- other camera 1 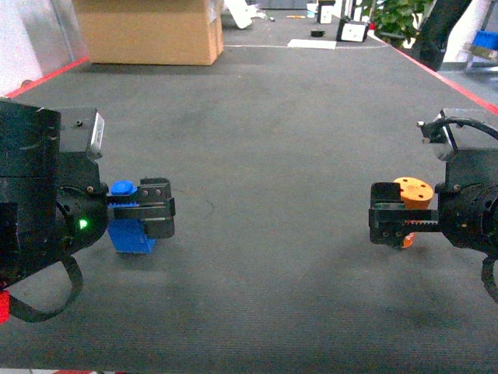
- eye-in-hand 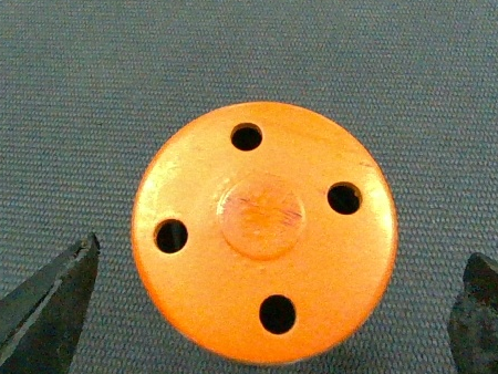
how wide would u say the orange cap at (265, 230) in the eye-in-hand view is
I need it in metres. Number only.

0.046

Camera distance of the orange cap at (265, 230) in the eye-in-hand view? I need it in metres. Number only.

0.075

